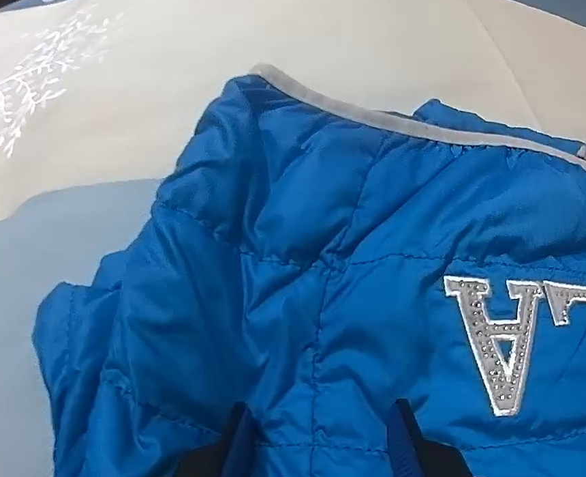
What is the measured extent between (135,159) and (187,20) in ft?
0.54

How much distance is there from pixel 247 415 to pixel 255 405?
0.01 metres

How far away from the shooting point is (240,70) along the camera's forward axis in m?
0.27

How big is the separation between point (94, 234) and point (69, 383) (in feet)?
0.34

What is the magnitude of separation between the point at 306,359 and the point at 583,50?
1.574 feet

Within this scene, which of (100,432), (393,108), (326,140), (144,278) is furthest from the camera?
(393,108)

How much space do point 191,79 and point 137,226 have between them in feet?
0.39

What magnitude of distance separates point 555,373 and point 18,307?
0.741ft

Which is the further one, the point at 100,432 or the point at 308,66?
the point at 308,66

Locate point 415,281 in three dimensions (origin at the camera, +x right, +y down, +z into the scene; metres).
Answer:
(0.039, 0.013, 0.132)

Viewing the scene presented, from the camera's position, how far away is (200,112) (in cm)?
24.2

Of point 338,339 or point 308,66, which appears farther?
point 308,66

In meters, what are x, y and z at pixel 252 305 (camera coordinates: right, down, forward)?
(-0.013, 0.021, 0.131)

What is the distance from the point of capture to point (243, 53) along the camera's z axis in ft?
0.92

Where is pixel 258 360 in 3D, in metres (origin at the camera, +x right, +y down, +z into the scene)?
(-0.010, 0.036, 0.121)

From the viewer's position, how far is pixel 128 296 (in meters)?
0.11

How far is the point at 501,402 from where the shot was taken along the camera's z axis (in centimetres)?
10.8

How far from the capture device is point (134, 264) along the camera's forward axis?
122 mm

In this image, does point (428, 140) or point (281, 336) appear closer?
point (281, 336)

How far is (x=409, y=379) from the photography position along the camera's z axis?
11.6 cm

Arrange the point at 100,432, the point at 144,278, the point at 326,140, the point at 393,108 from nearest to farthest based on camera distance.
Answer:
the point at 100,432 → the point at 144,278 → the point at 326,140 → the point at 393,108

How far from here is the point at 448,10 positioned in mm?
354

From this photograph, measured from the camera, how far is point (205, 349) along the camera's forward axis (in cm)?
11.4
